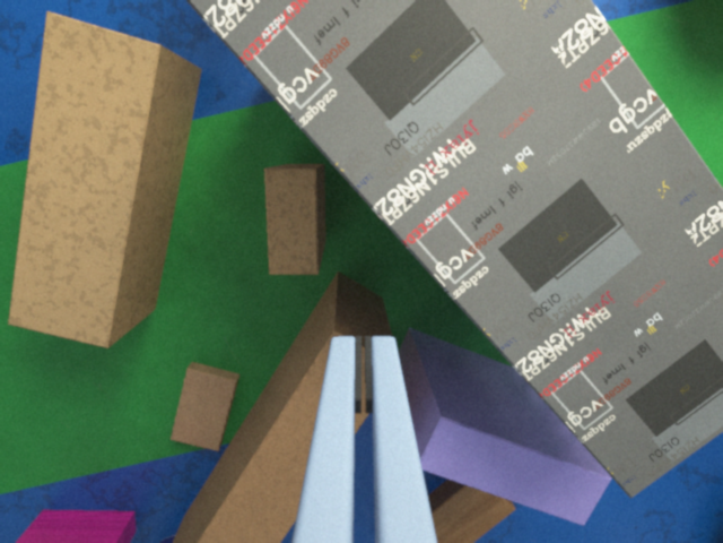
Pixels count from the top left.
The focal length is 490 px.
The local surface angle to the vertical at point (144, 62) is 90°.
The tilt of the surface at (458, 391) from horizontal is 90°.
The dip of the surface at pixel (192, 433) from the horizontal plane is 0°.
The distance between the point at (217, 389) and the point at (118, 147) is 167 millimetres.
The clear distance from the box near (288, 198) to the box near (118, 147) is 61 millimetres.
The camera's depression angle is 76°.
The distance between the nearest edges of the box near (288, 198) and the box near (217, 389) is 99 millimetres.
